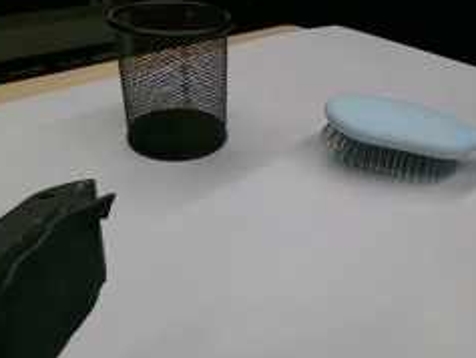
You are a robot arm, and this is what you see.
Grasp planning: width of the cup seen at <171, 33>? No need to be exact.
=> 76 mm
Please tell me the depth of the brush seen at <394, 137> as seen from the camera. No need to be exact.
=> 322 mm
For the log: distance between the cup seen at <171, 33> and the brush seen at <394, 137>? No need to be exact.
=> 172 mm
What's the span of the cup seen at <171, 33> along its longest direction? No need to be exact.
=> 124 mm
